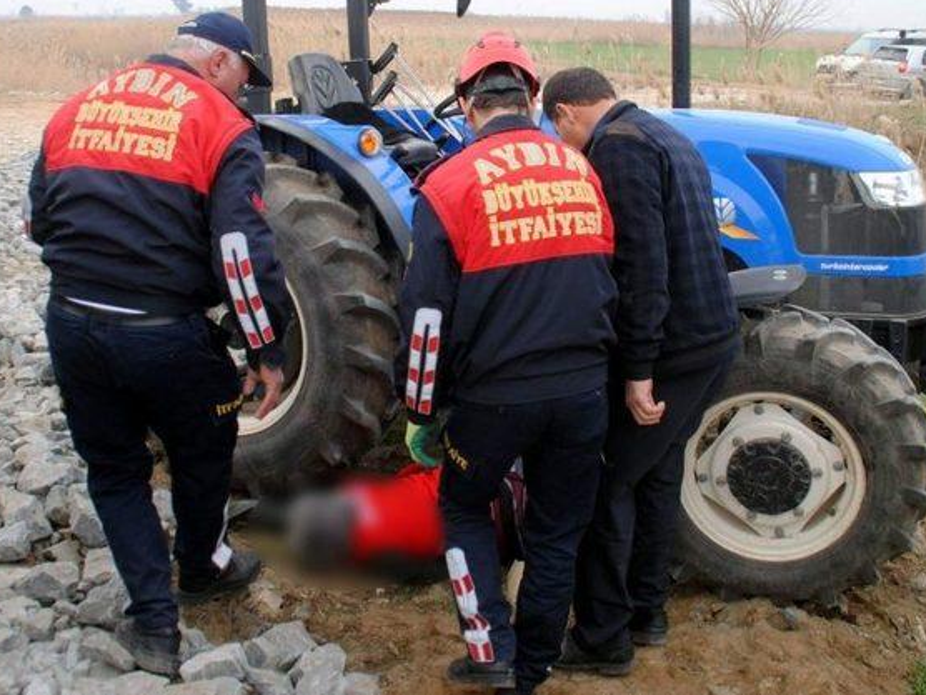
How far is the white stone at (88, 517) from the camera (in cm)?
331.6
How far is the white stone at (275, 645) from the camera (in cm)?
286.9
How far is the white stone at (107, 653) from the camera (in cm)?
273.6
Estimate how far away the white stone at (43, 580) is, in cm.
299.8
